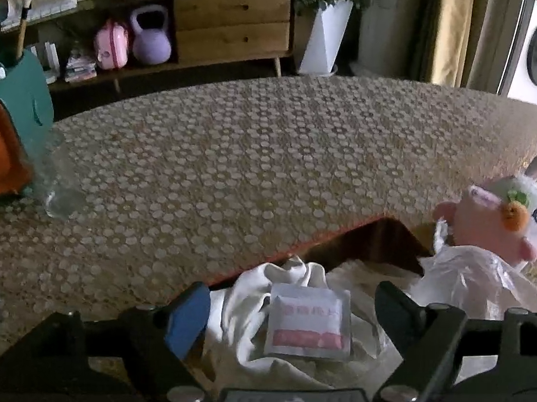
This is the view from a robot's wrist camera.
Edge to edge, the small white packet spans 4.7 cm.
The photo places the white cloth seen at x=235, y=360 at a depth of 17.7 cm.
